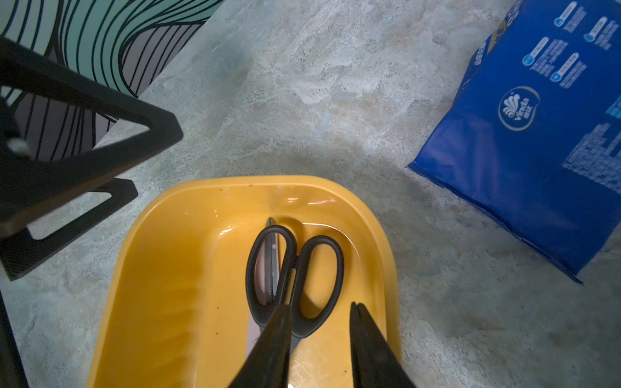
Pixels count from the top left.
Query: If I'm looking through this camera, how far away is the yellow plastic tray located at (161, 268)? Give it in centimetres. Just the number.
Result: 15.0
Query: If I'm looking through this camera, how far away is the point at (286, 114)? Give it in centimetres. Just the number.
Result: 19.9
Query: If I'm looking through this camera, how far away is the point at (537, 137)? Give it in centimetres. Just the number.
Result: 12.7
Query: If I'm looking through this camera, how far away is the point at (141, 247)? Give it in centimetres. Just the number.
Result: 13.6
